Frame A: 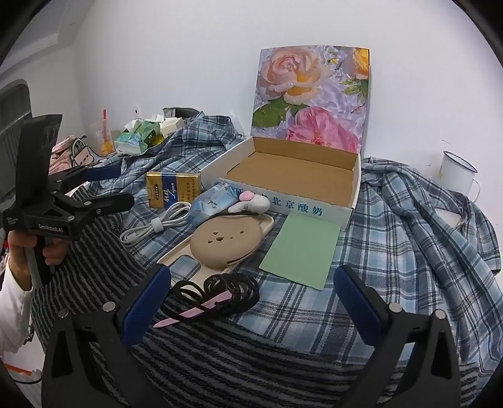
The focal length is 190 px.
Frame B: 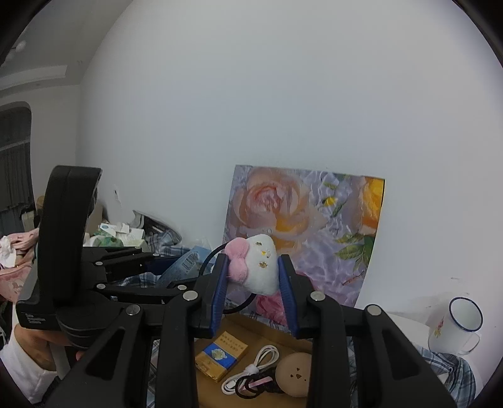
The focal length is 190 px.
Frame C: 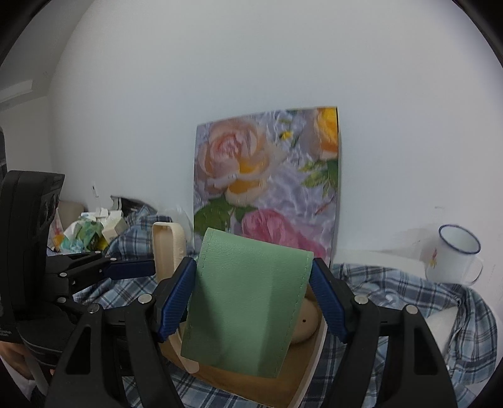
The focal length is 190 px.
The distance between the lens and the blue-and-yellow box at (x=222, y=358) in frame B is 23.2 cm.
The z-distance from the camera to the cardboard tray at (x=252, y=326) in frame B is 29.8 cm.
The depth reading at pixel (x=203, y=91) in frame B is 43.3 cm.
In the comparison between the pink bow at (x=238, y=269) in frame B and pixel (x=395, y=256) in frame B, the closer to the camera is the pink bow at (x=238, y=269) in frame B.
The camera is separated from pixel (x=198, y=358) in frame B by 22.8 cm.
